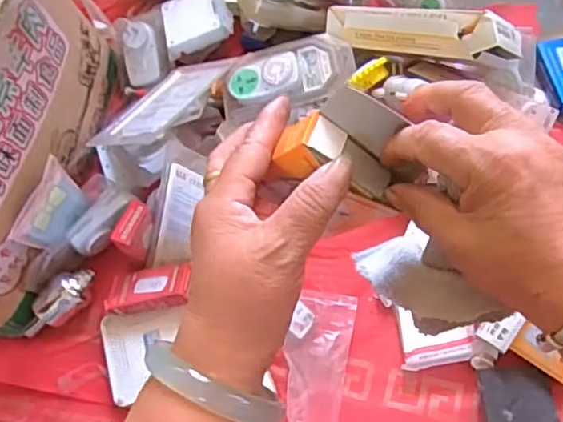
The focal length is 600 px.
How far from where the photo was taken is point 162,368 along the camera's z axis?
297mm

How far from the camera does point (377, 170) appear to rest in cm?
32.0

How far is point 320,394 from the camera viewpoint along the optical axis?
77.6 centimetres

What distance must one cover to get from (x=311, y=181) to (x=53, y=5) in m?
0.685

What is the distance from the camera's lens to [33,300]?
0.878 meters

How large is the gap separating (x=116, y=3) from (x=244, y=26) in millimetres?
308

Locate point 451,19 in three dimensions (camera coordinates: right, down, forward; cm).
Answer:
(22.7, -25.1, 76.6)

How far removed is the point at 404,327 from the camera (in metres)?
0.782

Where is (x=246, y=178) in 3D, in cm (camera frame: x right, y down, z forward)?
(-1.5, -1.6, 31.5)

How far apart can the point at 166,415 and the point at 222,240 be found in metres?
0.083

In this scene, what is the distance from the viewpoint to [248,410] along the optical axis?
0.989 ft

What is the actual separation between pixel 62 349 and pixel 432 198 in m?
0.736

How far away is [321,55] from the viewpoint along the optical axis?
2.835ft

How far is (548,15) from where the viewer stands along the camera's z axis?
0.955 m

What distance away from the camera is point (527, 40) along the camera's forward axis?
0.876m

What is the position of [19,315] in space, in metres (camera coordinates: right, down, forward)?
(-0.339, 0.139, 0.879)
